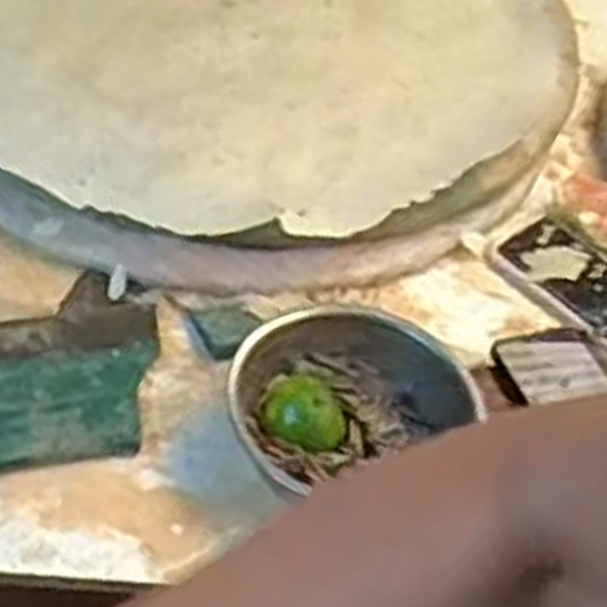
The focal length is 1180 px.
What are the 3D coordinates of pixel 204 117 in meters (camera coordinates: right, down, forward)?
(-0.080, -0.151, 0.947)

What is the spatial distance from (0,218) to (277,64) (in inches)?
11.08

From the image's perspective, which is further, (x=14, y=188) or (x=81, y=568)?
(x=14, y=188)

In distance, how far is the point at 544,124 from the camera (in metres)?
1.043

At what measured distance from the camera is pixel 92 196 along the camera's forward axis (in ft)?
2.898

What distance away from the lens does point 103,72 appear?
0.963m

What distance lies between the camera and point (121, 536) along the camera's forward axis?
757mm

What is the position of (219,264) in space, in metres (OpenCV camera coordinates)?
(-0.064, -0.029, 0.890)

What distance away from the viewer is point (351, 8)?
43.03 inches

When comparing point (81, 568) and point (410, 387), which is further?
point (410, 387)

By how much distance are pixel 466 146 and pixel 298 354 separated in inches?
10.30

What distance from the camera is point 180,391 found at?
2.772 ft

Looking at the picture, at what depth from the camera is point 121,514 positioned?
769mm

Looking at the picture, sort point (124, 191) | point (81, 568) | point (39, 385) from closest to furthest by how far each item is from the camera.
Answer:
point (81, 568)
point (39, 385)
point (124, 191)

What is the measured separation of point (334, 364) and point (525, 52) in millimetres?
413

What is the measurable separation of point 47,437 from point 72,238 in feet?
0.628

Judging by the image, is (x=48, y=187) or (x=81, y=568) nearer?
(x=81, y=568)

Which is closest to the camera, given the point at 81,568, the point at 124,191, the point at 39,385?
the point at 81,568

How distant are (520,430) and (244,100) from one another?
64.5cm

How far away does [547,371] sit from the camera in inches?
34.81

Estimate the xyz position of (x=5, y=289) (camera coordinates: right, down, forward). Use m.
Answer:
(-0.225, -0.010, 0.873)

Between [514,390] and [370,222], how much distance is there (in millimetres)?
161

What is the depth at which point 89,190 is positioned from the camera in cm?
88.5
